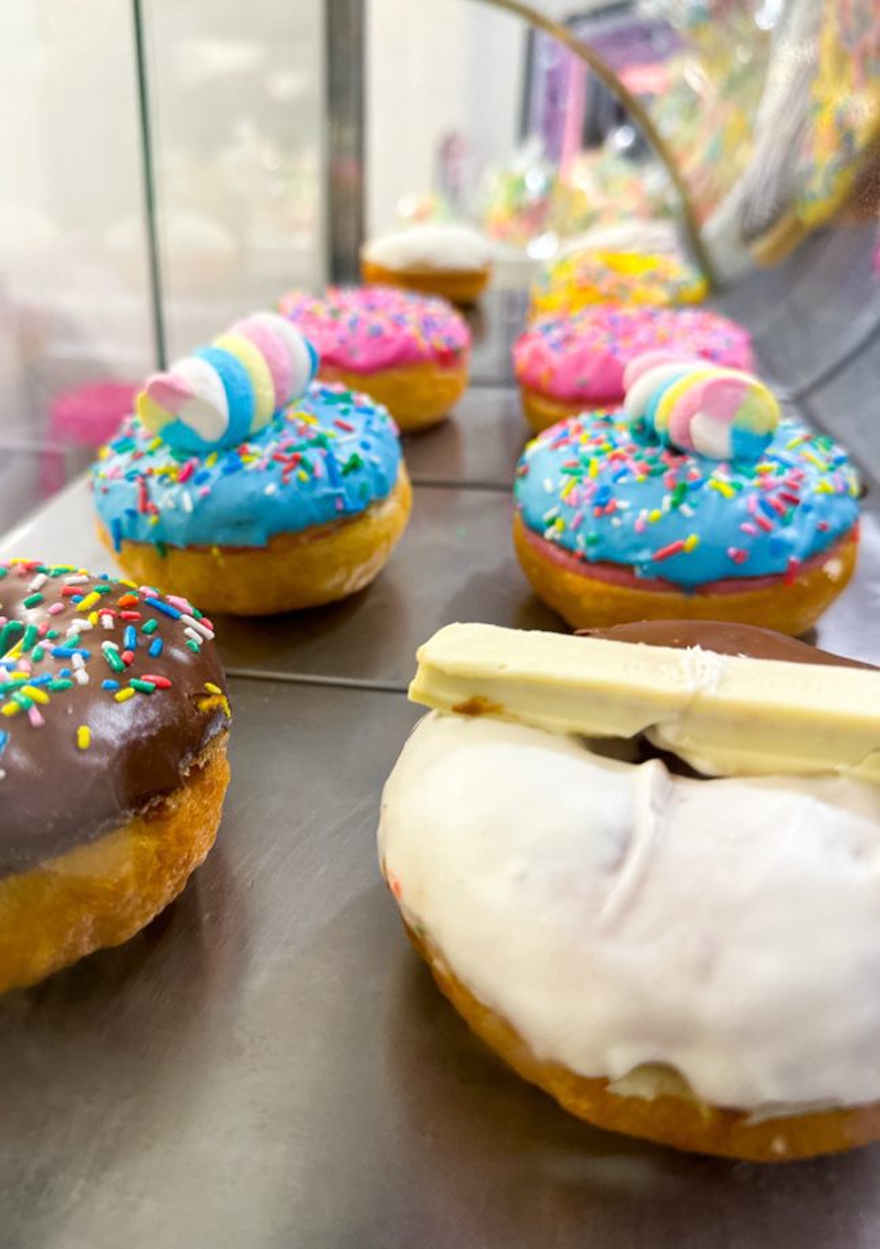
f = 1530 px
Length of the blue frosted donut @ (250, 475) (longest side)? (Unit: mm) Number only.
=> 84
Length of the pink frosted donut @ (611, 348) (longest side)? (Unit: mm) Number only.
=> 83
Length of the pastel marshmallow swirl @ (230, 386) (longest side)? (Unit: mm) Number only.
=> 49
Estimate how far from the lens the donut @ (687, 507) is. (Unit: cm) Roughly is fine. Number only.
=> 40
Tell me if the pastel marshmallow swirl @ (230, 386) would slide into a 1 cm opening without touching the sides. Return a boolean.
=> False
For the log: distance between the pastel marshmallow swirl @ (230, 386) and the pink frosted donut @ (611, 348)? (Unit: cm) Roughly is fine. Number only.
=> 17
